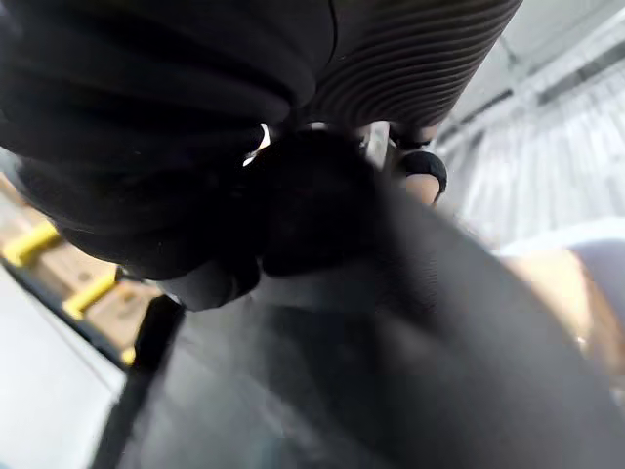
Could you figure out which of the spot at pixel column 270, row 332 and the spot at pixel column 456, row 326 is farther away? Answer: spot at pixel column 270, row 332
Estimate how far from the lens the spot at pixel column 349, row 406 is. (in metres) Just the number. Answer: 0.075
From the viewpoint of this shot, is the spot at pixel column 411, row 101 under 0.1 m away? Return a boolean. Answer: true
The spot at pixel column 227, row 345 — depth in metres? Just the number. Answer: 0.110
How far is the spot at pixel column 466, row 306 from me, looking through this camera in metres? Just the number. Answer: 0.071
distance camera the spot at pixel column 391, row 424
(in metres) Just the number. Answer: 0.066
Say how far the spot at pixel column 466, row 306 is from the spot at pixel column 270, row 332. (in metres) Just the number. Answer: 0.055
